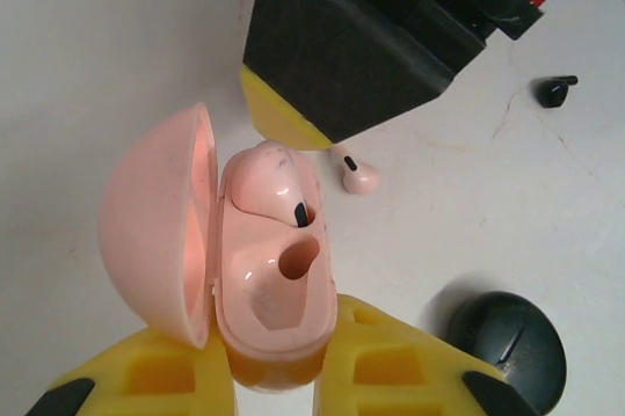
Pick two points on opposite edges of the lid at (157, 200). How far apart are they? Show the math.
Real size ≈ 3.4 cm
Edge pixels: (151, 324), (162, 123)
Size in the image = √((162 − 151)² + (324 − 123)²) = 201 px
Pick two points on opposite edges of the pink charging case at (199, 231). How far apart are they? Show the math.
Real size ≈ 4.1 cm
Edge pixels: (108, 186), (336, 300)
Size in the image = √((336 − 108)² + (300 − 186)²) = 255 px
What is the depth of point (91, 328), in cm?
16.5
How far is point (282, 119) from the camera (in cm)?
13.8
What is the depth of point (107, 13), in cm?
21.5
